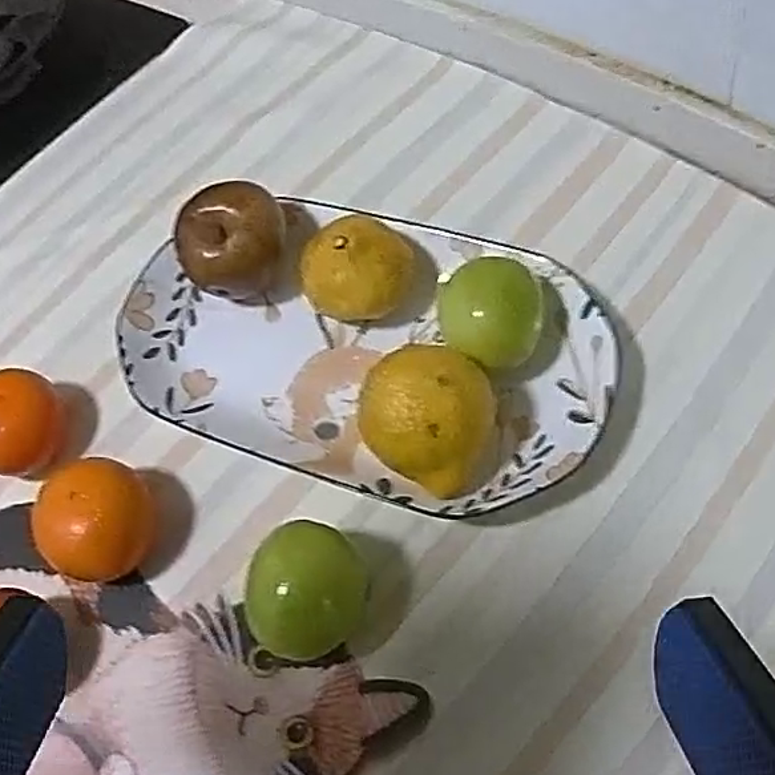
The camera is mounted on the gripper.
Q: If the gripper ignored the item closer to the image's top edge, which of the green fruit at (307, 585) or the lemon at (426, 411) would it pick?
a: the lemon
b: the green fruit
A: b
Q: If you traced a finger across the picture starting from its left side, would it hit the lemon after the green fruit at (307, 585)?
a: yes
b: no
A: a
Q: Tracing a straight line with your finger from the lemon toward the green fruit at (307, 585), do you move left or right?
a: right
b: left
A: b
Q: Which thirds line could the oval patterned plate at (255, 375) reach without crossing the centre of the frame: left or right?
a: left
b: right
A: a
